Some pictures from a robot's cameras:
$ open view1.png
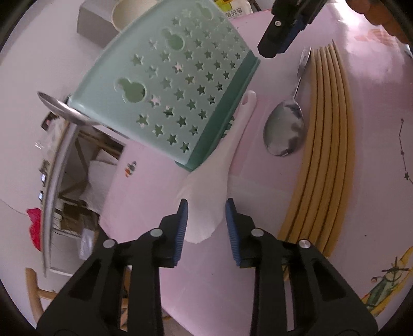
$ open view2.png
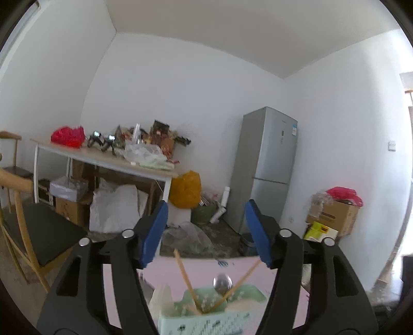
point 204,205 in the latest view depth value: 74.4 inches
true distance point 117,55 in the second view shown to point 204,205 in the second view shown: 106.1 inches
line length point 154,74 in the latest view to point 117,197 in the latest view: 70.5 inches
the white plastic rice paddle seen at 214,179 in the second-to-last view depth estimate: 6.3 inches
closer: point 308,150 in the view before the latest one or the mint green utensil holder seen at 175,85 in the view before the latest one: point 308,150 in the view before the latest one
